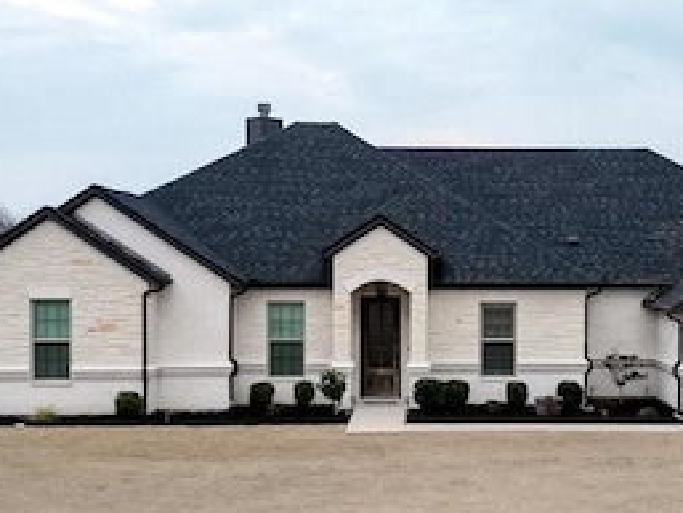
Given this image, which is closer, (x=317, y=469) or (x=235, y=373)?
(x=317, y=469)

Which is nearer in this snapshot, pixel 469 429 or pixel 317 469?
pixel 317 469

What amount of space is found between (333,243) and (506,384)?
5.52 m

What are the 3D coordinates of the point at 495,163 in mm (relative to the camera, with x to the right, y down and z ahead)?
(4648, -2781, 33289)

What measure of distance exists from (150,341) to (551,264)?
9894 mm

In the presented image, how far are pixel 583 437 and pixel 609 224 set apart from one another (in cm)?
958

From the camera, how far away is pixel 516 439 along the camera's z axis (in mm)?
21645

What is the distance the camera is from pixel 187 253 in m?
26.6

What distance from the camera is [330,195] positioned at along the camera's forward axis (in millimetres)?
30816

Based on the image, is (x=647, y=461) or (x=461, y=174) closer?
(x=647, y=461)

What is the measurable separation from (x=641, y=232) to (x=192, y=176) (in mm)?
12482

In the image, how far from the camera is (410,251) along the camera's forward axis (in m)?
26.8

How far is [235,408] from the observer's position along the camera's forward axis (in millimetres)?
26815

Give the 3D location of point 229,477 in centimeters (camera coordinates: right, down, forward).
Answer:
(-173, 348, 1774)

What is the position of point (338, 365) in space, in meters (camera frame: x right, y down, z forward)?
(-0.03, 2.62, 26.80)

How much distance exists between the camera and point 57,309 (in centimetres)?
2638

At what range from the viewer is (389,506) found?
14.5m

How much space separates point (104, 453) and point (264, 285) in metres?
7.62

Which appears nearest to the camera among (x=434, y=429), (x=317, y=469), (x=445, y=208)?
(x=317, y=469)

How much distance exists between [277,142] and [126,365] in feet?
31.3

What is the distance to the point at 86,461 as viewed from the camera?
19922 mm

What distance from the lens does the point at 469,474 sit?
17.2 m

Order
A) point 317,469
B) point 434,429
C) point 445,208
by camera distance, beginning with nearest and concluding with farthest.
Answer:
1. point 317,469
2. point 434,429
3. point 445,208
